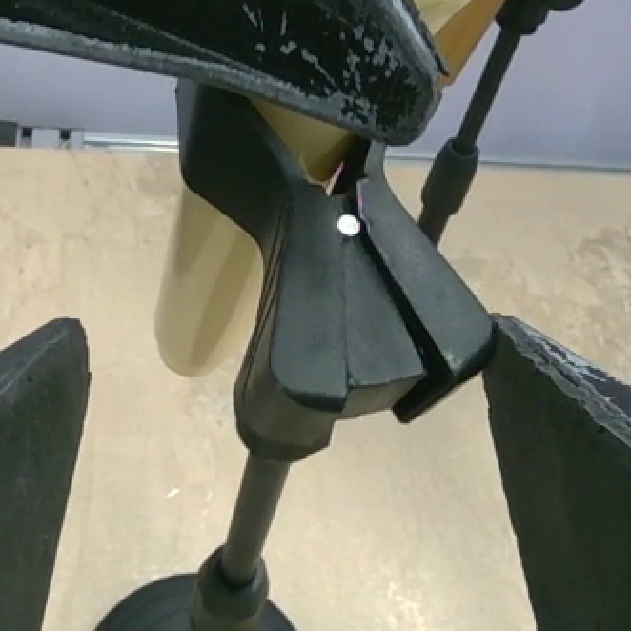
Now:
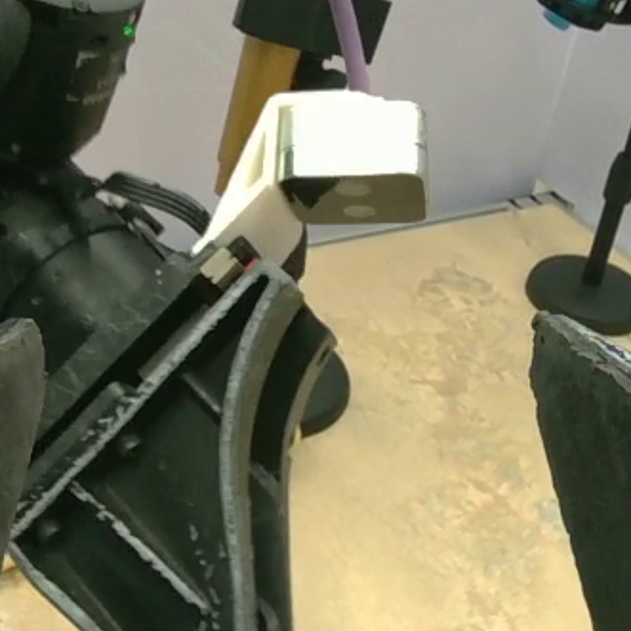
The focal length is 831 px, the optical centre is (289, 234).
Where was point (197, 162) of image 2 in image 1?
hidden
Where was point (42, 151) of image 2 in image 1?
moved
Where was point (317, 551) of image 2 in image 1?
[390, 528]
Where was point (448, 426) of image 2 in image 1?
hidden
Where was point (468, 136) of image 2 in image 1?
out of view
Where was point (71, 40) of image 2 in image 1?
moved
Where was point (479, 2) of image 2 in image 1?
out of view
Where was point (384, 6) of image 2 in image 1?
out of view
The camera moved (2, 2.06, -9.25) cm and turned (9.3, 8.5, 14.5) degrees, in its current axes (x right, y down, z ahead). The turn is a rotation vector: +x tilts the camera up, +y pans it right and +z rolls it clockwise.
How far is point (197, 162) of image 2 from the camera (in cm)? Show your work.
In image 1: hidden, so can't triangulate
Depth ≈ 78.9 cm
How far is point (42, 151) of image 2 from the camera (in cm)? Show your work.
In image 1: it moved, so can't triangulate
Depth ≈ 25.0 cm
